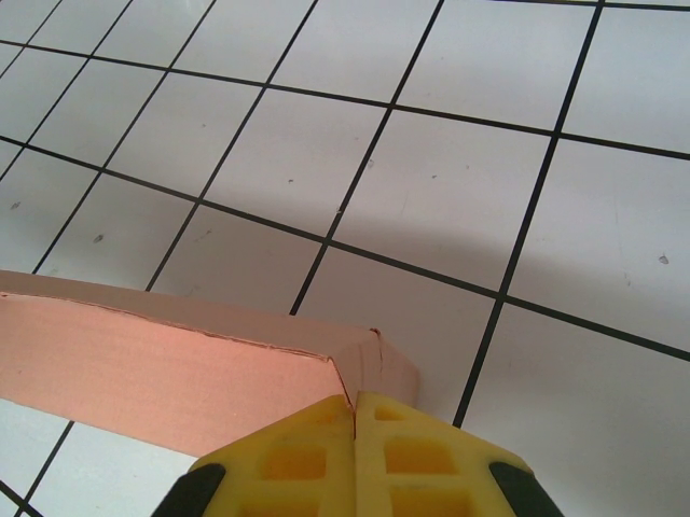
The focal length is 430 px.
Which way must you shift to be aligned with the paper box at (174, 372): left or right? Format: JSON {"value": "left"}
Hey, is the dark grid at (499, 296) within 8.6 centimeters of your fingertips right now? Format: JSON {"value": false}
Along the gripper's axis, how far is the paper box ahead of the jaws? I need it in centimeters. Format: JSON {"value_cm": 2.2}
